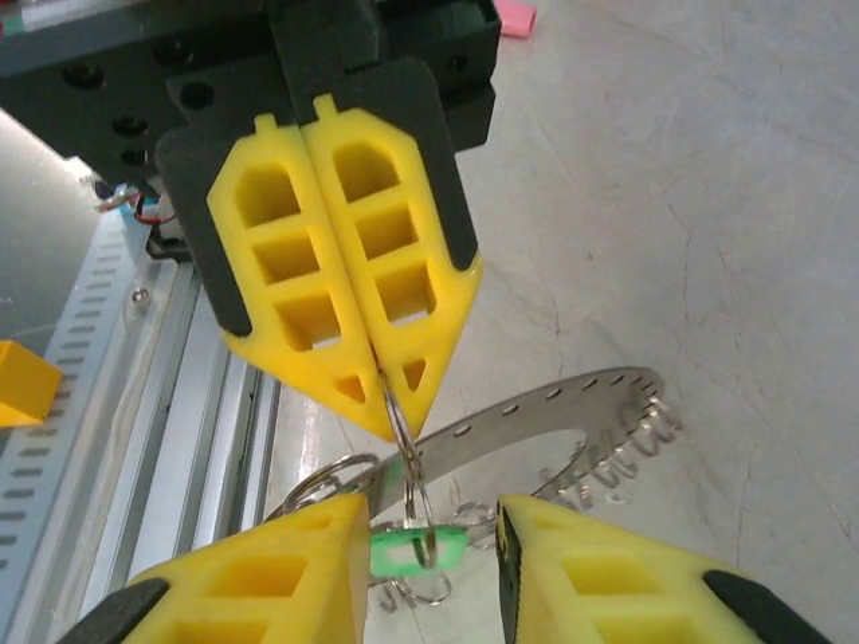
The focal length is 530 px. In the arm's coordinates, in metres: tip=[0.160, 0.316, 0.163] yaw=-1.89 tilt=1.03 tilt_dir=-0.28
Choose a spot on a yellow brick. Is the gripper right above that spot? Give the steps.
Yellow brick: at (28, 376)
Going straight down, the gripper lands at: (456, 601)
Error right in the image ≈ -0.223 m
Error up in the image ≈ 0.107 m
Image right, in the arm's axes = (cos(yaw), sin(yaw)) = (cos(-1.89), sin(-1.89)) = (-0.314, -0.949)
Image up, in the arm's axes = (-sin(yaw), cos(yaw)) = (0.949, -0.314)
Move = error right × image right + error up × image up = -0.223 × (-0.314, -0.949) + 0.107 × (0.949, -0.314) = (0.172, 0.178) m
Target = tip + move = (0.160, 0.316) + (0.172, 0.178) = (0.332, 0.494) m
Distance to move = √(0.172² + 0.178²) = 0.248 m
Lined up (within 0.02 m)? 0.248 ≥ 0.02, so no
